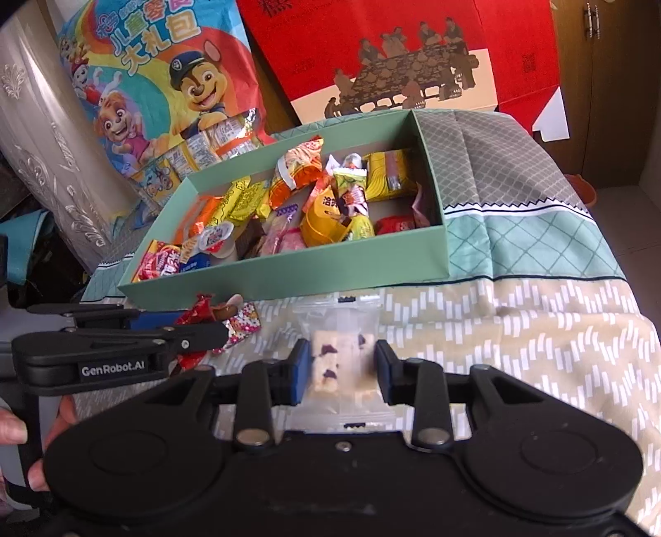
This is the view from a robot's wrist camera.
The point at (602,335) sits 6.6 inches from the camera.
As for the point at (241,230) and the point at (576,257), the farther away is the point at (241,230).
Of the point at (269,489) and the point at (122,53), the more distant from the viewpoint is the point at (122,53).
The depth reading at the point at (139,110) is 16.3 inches.
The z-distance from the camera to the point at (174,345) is 5.9 inches.
